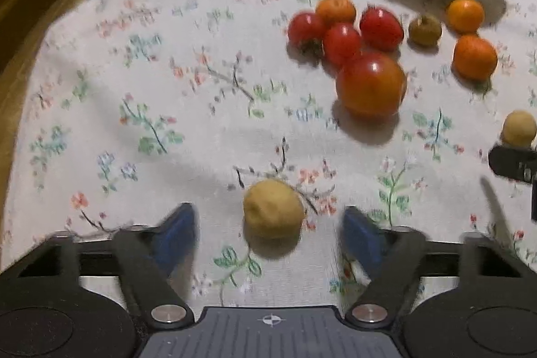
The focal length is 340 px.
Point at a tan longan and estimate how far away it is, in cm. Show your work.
Location: (273, 210)
Endpoints: (243, 212), (305, 212)
Span in the image = 305 − 243 = 62 px
Actual span ≈ 2.8 cm
Depth = focal length × actual span ÷ span in the image = 340 × 2.8 ÷ 62 = 15.4 cm
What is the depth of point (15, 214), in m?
0.164
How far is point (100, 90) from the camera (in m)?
0.209
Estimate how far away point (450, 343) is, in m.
0.047
